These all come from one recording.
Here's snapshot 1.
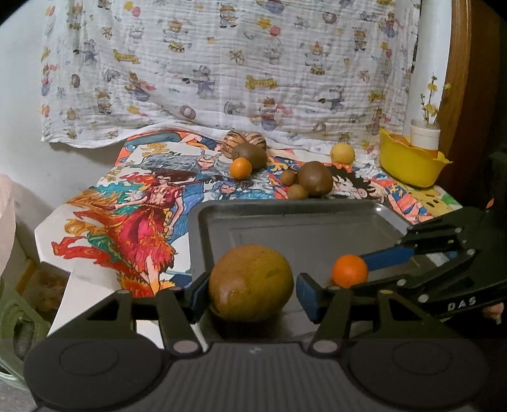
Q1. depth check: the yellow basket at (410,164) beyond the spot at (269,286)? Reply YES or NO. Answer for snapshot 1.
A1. YES.

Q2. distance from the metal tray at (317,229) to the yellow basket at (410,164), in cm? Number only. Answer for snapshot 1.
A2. 36.0

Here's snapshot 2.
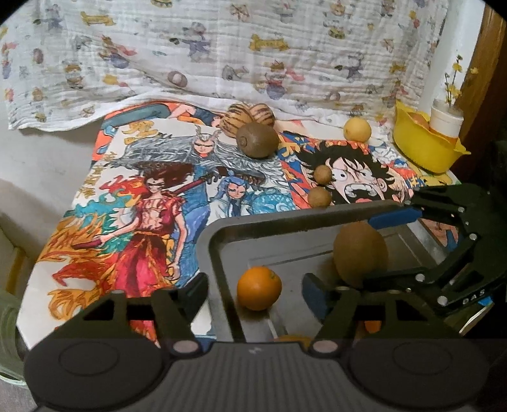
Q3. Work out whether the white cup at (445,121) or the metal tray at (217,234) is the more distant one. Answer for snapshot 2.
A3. white cup

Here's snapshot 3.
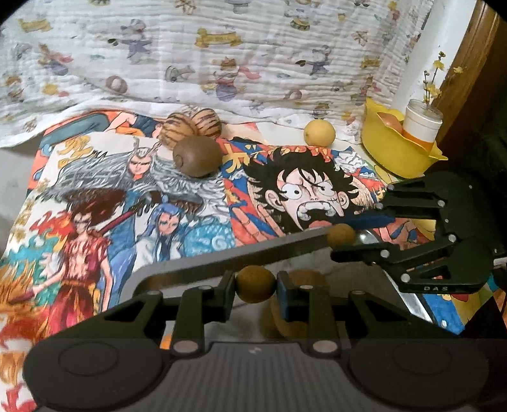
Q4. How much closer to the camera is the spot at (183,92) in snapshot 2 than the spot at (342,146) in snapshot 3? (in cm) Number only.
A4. 6.5

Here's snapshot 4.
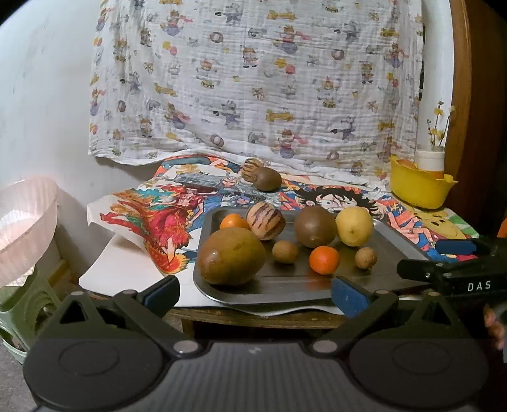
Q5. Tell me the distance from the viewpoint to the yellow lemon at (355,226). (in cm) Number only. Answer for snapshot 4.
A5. 28.5

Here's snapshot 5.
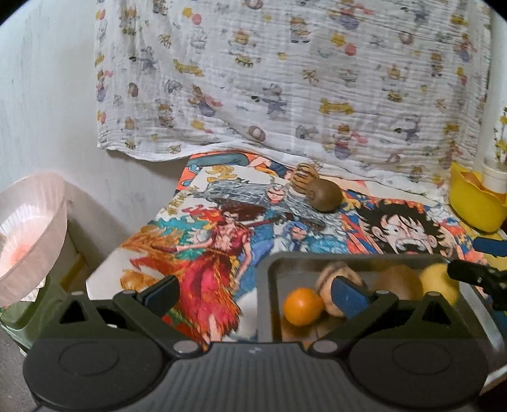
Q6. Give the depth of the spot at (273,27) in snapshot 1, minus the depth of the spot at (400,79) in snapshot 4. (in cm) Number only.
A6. -11.1

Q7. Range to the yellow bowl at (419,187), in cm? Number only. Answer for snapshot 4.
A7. 47.6

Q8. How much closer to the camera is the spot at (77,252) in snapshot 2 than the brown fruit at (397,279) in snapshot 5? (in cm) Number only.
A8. 3.1

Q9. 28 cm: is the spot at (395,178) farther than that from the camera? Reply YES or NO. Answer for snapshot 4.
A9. YES.

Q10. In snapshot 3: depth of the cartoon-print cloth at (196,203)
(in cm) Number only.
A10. 26.4

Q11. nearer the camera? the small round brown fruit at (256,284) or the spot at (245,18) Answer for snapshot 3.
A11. small round brown fruit at (256,284)

